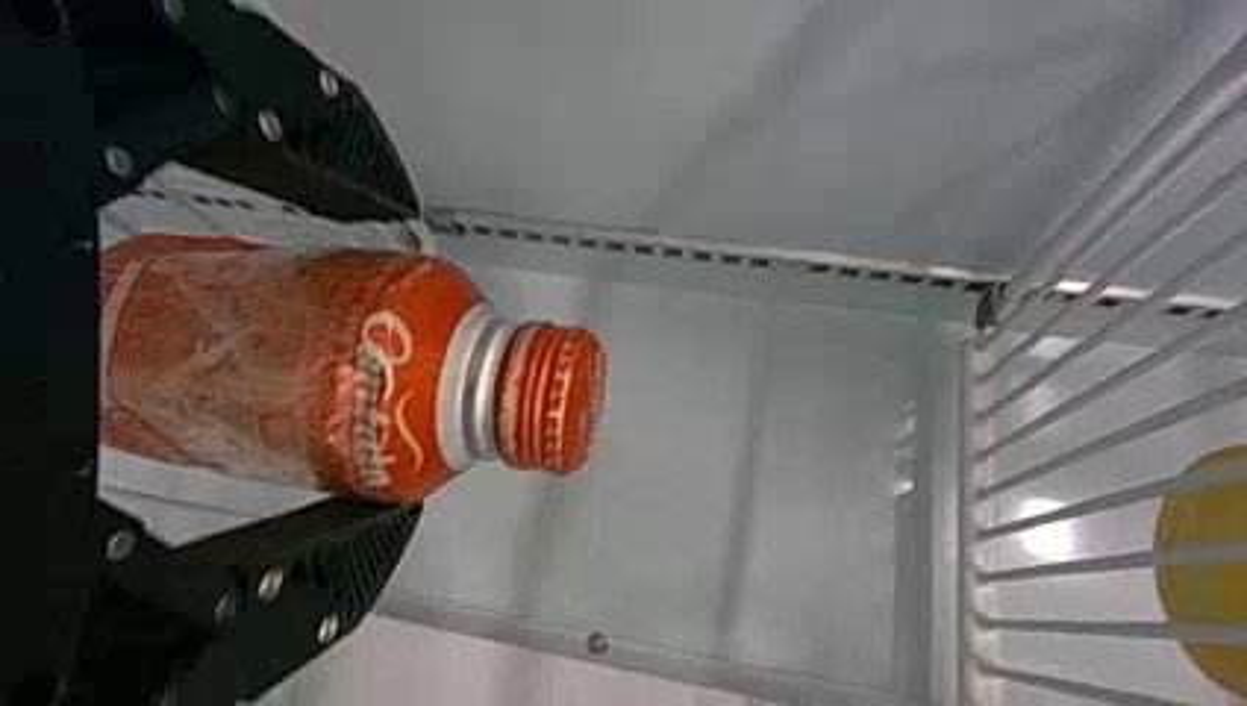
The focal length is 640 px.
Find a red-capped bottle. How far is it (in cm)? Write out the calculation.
Pixel: (327, 369)
Endpoints: (339, 490), (360, 250)
Span in the image = √((360 − 339)² + (490 − 250)²) = 241 px
True span ≈ 5.6 cm
Distance from the camera = focal length × true span / span in the image = 640 × 5.6 / 241 = 14.9 cm
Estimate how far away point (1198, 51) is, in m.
0.171
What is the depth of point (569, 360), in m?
0.147
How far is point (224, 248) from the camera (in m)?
0.162
